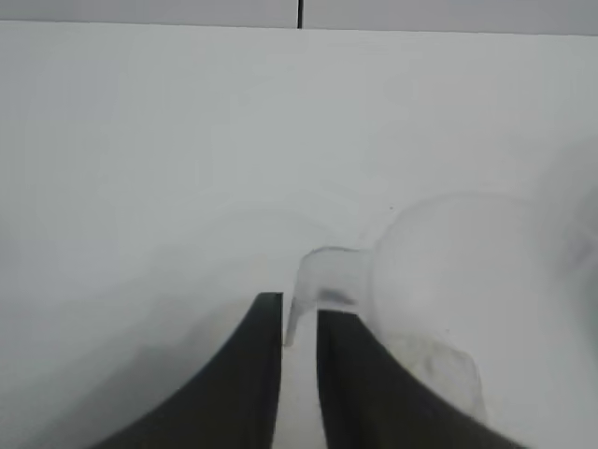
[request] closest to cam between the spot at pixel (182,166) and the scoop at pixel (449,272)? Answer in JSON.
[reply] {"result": "scoop at pixel (449,272)"}
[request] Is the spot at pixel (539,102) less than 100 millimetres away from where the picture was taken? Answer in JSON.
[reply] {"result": false}
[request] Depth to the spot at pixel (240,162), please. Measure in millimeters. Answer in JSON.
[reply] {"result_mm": 267}
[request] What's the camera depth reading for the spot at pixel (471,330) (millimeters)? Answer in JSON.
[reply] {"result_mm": 210}
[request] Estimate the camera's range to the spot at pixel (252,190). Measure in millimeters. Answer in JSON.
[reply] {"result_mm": 253}
